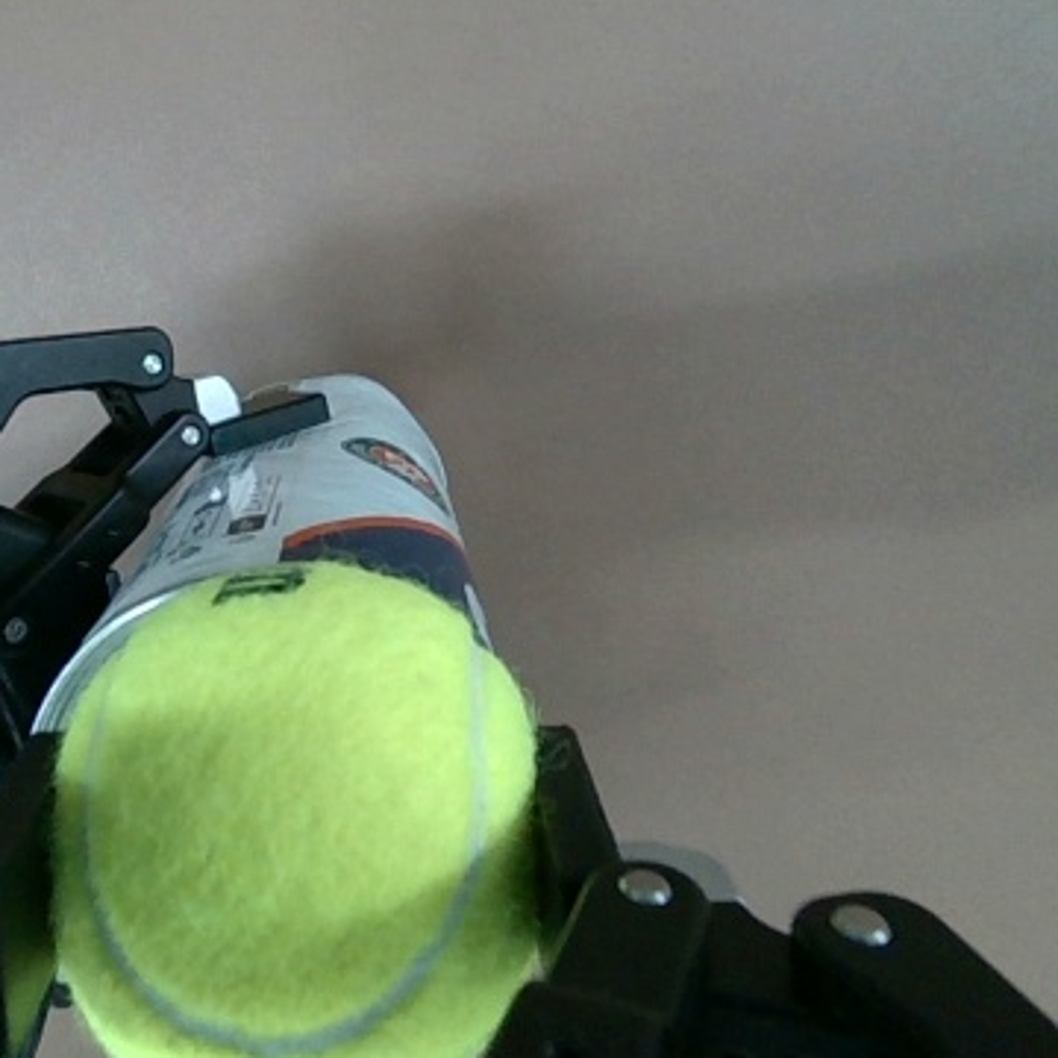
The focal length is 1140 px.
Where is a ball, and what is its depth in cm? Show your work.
Pixel: (289, 815)
Opposite edges: (54, 812), (533, 812)
Apparent size = 533 - 54 = 479 px
Physical size ≈ 5.7 cm
Depth = focal length × physical size / apparent size = 1140 × 5.7 / 479 = 13.6 cm
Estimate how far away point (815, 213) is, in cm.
33.7
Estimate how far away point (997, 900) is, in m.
0.360
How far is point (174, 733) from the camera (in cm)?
13.4
